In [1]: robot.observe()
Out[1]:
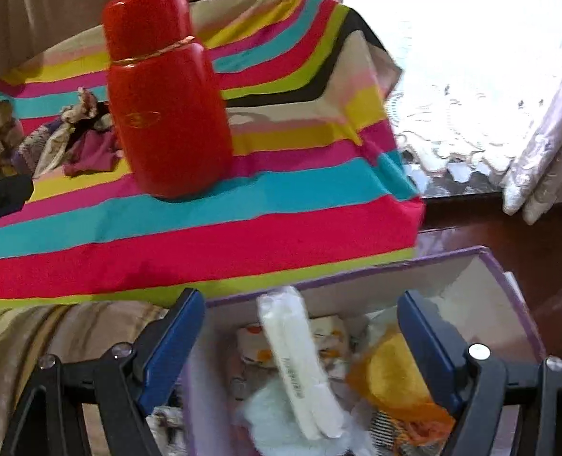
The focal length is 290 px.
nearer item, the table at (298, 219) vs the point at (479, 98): the table at (298, 219)
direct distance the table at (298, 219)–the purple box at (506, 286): 22.8 cm
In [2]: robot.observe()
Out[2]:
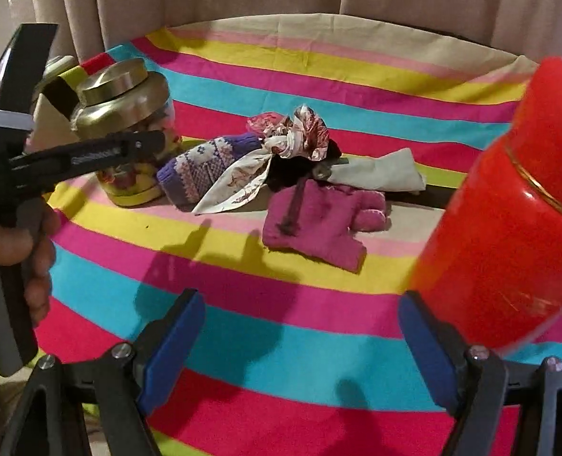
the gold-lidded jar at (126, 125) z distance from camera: 27.9 cm
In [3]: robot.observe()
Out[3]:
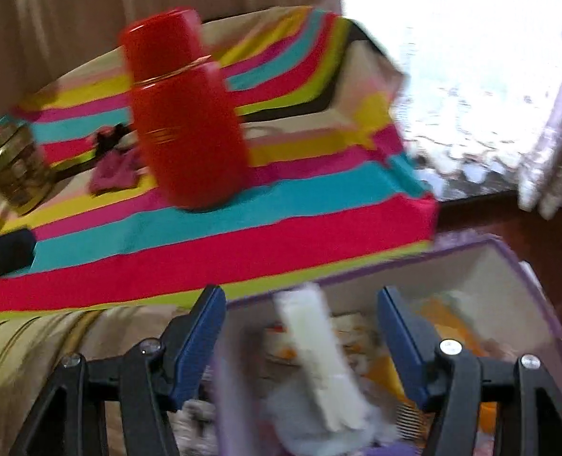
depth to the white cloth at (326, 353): 20.9 cm
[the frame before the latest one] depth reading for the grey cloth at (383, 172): 30.4 cm
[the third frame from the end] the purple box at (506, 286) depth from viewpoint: 22.4 cm
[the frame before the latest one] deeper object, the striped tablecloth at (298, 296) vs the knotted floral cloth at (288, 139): the knotted floral cloth
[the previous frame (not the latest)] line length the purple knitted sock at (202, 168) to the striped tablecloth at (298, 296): 17.8 cm
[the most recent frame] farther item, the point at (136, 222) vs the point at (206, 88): the point at (136, 222)
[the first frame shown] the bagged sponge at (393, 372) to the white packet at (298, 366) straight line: 10.2 cm
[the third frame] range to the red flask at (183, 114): 26.1 cm
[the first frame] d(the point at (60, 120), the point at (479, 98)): 112.3 cm
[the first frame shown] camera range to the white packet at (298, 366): 20.2 cm
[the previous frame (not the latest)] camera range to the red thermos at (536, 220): 10.5 cm
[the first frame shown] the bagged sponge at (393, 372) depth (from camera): 23.6 cm
